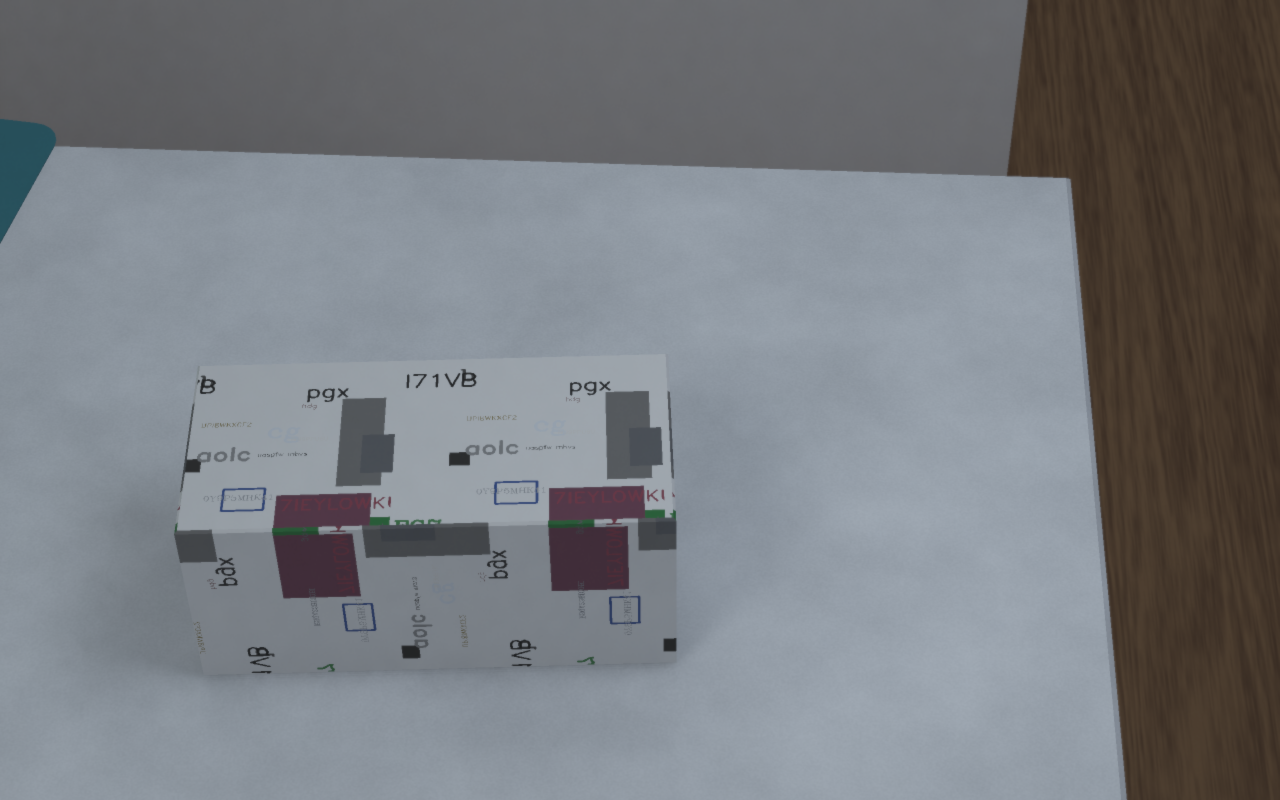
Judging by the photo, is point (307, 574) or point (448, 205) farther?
point (448, 205)

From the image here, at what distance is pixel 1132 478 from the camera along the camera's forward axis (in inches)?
76.21

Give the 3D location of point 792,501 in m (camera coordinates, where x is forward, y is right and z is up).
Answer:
(0.812, 0.049, -0.033)

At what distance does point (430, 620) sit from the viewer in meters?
0.75

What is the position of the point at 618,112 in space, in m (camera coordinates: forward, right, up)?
(1.285, -0.011, 0.147)

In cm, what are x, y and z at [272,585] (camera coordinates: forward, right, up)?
(73.5, -10.7, -5.4)

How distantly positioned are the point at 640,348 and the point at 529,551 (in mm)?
153

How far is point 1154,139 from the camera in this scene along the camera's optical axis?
7.305 feet

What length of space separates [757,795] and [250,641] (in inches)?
6.23

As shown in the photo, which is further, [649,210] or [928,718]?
[649,210]

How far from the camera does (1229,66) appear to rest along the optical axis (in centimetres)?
230.0

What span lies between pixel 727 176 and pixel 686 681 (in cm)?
23.8

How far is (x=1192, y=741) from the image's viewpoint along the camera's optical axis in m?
1.76

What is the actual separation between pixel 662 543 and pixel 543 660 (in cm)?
6.3

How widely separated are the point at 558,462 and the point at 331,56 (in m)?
0.58

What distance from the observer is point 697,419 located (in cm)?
83.9

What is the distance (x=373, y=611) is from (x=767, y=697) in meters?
0.12

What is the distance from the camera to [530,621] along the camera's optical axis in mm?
749

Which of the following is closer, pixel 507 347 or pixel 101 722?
pixel 101 722

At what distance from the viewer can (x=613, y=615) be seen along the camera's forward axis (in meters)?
0.75

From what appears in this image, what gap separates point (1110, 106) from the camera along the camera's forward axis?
226.0 centimetres
